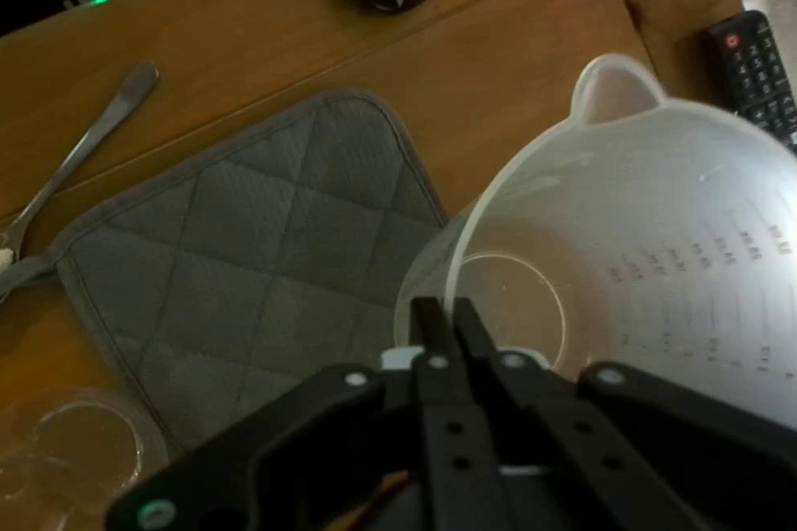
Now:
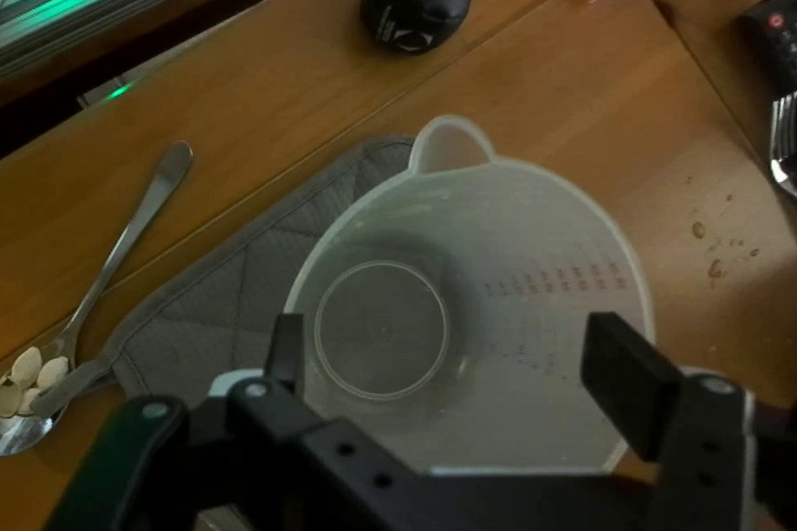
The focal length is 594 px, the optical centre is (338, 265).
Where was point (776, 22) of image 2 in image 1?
[731, 42]
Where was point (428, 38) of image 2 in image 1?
[399, 1]
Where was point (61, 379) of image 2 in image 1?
[4, 268]
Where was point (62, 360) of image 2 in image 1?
[7, 252]
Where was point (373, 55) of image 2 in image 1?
[346, 8]
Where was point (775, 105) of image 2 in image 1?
hidden
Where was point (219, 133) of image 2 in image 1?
[188, 59]
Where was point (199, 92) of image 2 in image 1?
[173, 16]
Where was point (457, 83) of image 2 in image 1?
[424, 50]
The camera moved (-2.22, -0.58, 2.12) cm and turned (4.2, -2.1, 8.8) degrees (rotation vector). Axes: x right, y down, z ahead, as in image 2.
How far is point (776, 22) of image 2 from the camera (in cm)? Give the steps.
Same point in image 1: (731, 42)
Lens distortion: small
Without the rotation = (731, 42) rotated by (-4.2, 2.1, -8.8) degrees = (716, 27)
Shift in x = 716 - 776 = -60 px
Pixels from centre = 716 - 338 = 378 px
Depth = (focal length * move right - pixels from centre * move ahead) / shift = (594 * (-2.22) - 378 * 2.12) / (-60) = (-1318.68 - 801.36) / (-60) = -2120.04 / (-60) = 35.3 cm
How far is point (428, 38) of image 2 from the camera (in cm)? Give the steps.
Same point in image 1: (399, 1)
Lens distortion: small
Without the rotation = (399, 1) rotated by (-4.2, 2.1, -8.8) degrees = (382, 43)
Shift in x = 382 - 428 = -46 px
Pixels from centre = 382 - 338 = 44 px
Depth = (focal length * move right - pixels from centre * move ahead) / shift = (594 * (-2.22) - 44 * 2.12) / (-46) = (-1318.68 - 93.28) / (-46) = -1411.96 / (-46) = 30.7 cm
